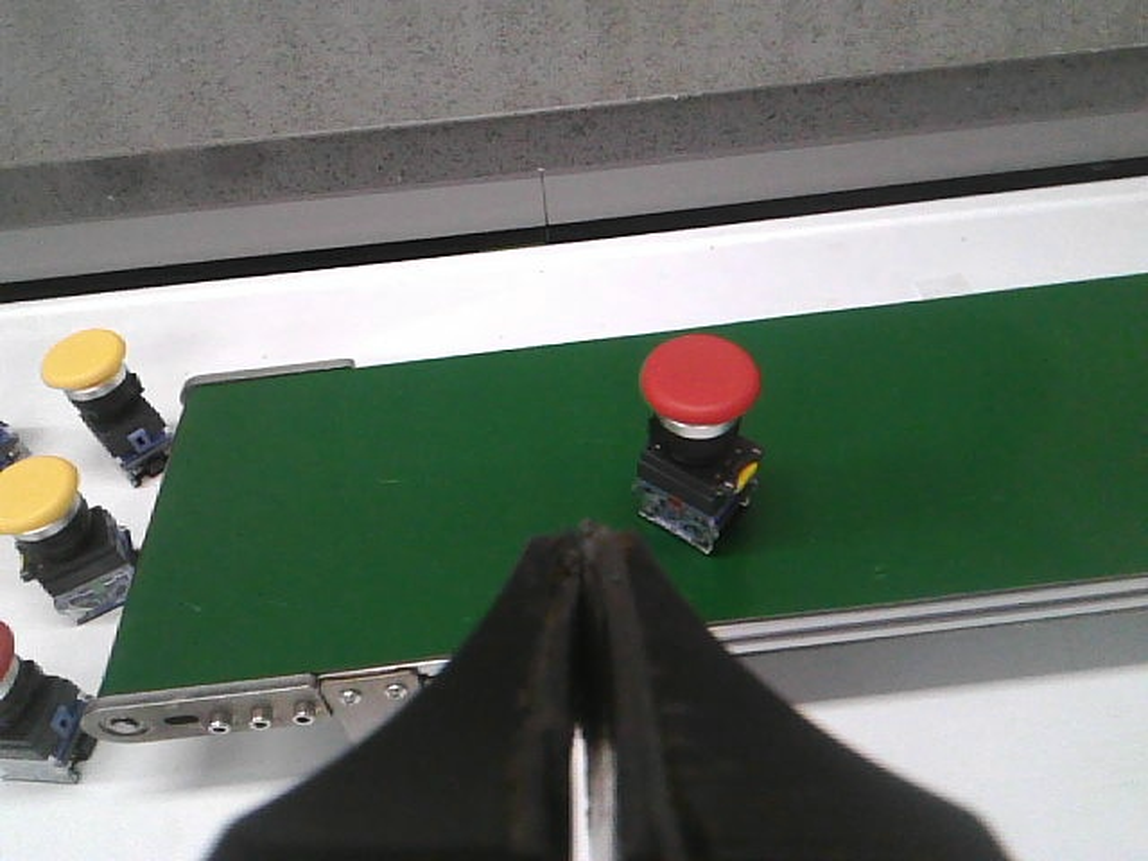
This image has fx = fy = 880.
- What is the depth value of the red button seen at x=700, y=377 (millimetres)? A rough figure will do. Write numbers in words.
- two hundred eighty-five millimetres
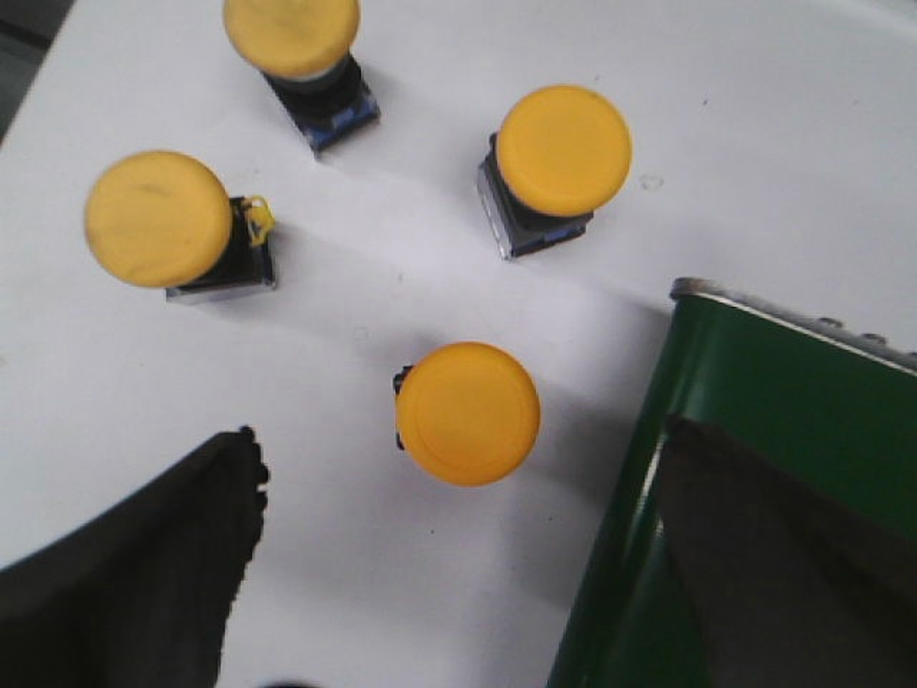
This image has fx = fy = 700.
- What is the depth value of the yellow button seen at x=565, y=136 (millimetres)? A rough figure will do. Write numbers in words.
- one hundred ninety-seven millimetres
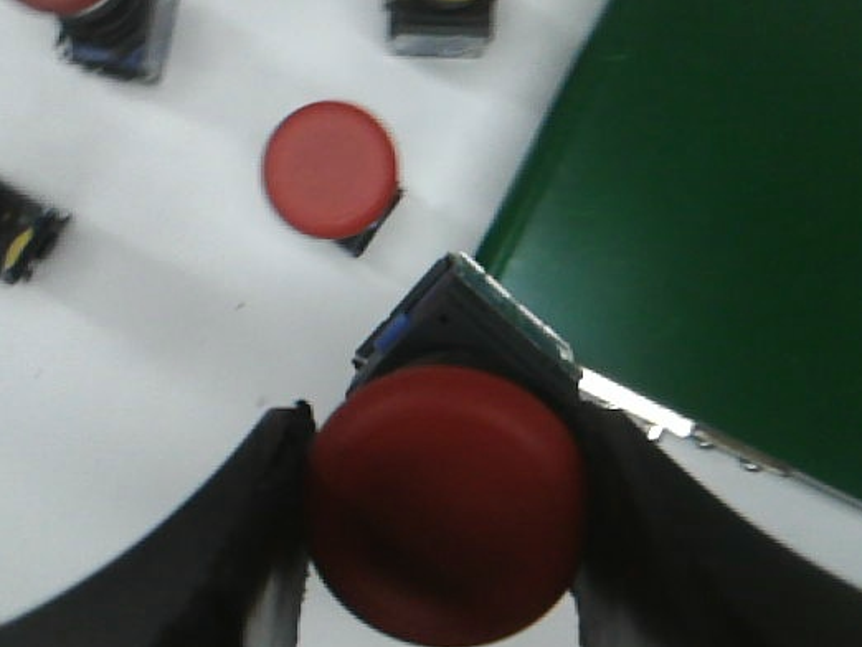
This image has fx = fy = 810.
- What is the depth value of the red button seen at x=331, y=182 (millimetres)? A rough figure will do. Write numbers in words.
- two hundred twenty-five millimetres
